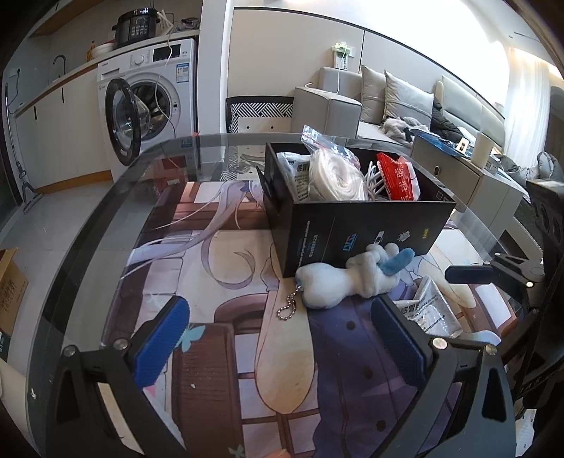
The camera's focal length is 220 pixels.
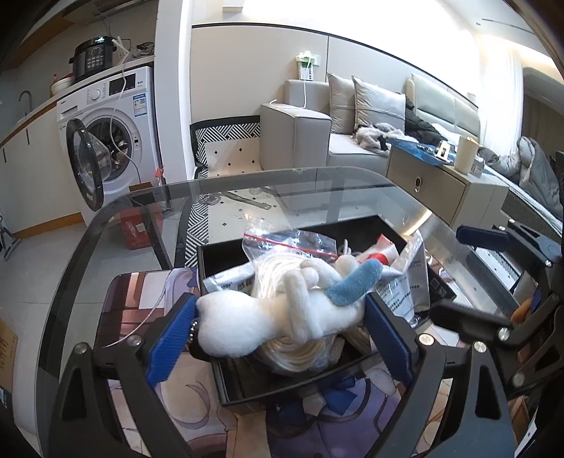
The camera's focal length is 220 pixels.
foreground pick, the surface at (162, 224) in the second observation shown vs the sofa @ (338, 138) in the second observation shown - the surface at (162, 224) in the second observation shown
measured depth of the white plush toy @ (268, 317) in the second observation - 98 millimetres
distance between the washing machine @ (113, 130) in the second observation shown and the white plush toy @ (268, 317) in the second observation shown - 1210 millimetres
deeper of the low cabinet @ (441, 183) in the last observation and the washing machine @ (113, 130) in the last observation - the washing machine
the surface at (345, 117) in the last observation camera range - 1310 millimetres
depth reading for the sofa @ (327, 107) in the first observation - 883 millimetres
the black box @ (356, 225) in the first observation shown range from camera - 153 millimetres
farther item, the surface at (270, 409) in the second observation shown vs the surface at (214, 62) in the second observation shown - the surface at (214, 62) in the second observation shown
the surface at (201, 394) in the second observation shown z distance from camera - 130 millimetres
